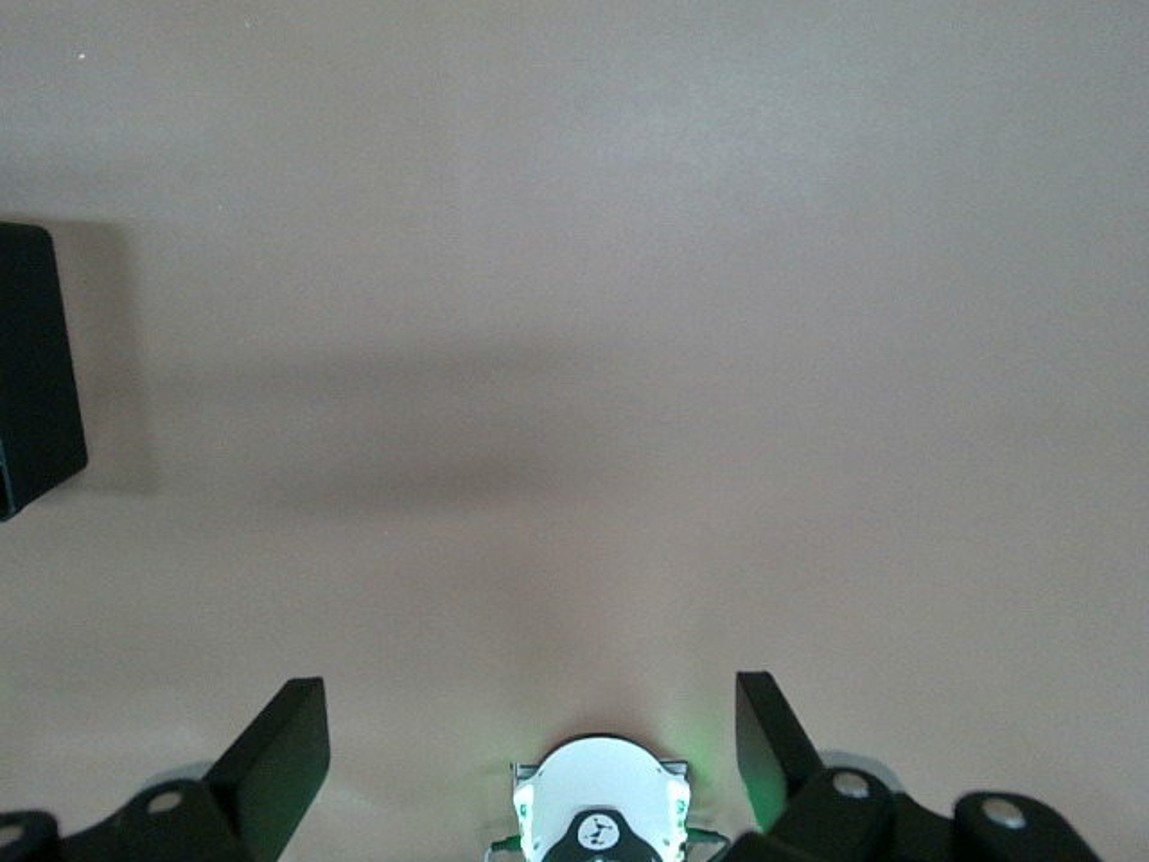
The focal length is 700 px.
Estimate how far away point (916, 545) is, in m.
0.652
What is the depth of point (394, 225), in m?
0.582
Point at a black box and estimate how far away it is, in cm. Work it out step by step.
Location: (42, 430)
Endpoints: (43, 230), (43, 492)
Size in the image = 492 - 230 = 262 px
Physical size ~ 21.9 cm
Depth = focal length * physical size / size in the image = 700 * 21.9 / 262 = 58.5 cm
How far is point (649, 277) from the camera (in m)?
0.589
